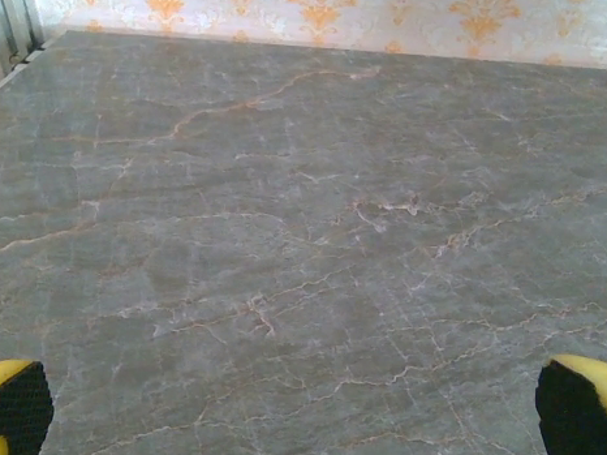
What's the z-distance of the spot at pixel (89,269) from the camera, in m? 0.241 meters
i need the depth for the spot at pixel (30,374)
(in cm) 9.4 centimeters
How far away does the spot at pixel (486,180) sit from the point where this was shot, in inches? 12.3 inches
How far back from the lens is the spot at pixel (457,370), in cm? 21.3 centimeters
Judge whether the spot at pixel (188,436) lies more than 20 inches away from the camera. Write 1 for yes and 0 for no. 0
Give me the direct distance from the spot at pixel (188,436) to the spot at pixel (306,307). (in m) 0.075 meters
